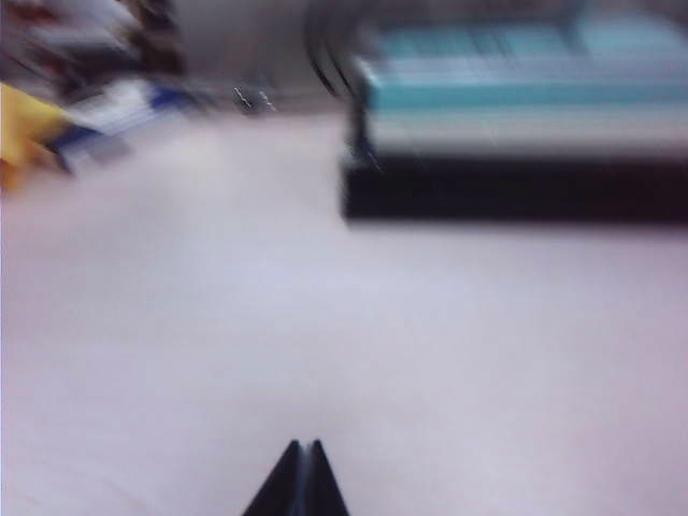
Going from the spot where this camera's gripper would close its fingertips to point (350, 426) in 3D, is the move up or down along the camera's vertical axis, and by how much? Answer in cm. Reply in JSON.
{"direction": "down", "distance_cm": 4.3}

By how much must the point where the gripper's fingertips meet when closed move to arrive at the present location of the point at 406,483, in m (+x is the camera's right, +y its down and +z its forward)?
(0.033, 0.059, 0.112)

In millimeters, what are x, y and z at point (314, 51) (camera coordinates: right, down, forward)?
(-40, -231, 552)

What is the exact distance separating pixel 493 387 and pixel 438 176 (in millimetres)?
163

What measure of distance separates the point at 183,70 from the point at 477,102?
1.325ft

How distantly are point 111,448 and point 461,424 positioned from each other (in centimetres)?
16.4

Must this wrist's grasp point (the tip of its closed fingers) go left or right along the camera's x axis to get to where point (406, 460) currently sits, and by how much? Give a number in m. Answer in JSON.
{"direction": "right", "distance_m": 0.034}

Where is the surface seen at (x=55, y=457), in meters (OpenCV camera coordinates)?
(-0.137, 0.093, 0.227)

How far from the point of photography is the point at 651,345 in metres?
0.26

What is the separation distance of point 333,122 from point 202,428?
0.38 m

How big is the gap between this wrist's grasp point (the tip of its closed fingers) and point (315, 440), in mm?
138

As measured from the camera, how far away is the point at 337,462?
8.55 inches

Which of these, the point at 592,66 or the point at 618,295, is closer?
the point at 618,295

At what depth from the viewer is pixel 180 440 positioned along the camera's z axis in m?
0.23

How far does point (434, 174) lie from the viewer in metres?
0.35

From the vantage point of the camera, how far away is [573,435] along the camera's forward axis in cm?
22.1

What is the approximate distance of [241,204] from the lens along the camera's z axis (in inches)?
15.79

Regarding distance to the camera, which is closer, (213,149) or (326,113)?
(213,149)

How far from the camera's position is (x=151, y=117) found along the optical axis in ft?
1.70

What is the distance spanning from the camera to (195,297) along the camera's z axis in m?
0.31

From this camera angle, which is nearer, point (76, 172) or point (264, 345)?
point (264, 345)

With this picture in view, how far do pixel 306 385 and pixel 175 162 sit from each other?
0.30m

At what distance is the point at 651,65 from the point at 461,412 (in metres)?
0.27

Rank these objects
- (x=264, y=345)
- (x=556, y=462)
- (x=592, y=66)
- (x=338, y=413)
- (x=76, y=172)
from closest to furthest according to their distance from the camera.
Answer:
(x=556, y=462) → (x=338, y=413) → (x=264, y=345) → (x=592, y=66) → (x=76, y=172)

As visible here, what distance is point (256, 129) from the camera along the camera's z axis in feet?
1.72

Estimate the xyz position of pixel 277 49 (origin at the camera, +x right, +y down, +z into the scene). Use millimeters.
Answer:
(-83, -237, 564)

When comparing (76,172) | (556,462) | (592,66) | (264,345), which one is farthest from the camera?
(76,172)
